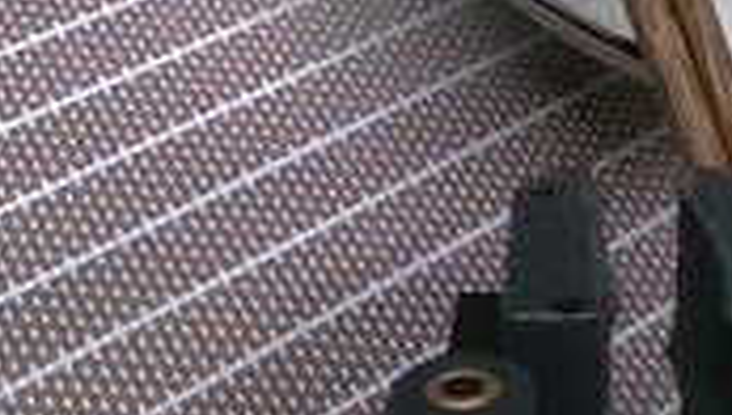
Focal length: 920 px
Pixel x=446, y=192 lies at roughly 157mm from the camera.
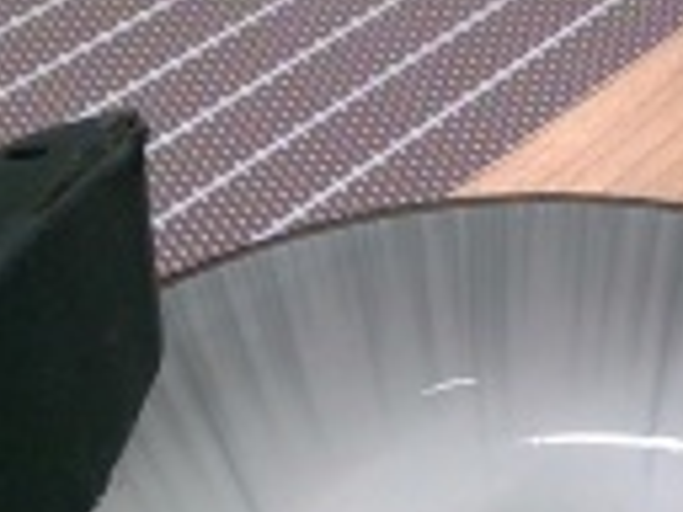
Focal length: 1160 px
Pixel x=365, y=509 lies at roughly 150mm from the camera.
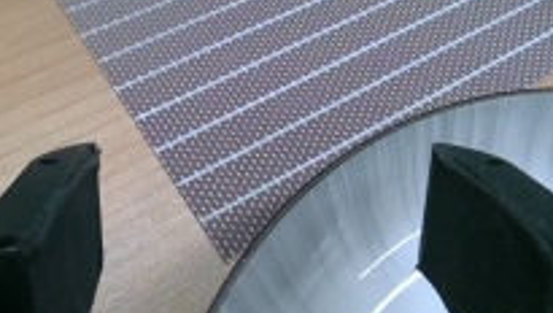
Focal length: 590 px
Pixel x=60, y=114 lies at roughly 183mm from the camera.
